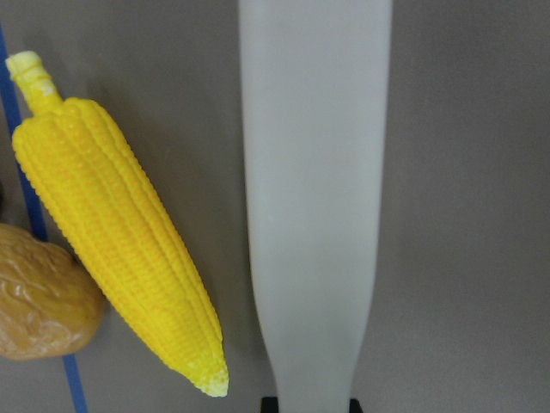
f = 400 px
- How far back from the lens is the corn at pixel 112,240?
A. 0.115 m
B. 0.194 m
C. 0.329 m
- B.
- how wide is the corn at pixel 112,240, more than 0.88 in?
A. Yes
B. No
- A.
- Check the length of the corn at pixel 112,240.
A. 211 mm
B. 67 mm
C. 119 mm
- A.
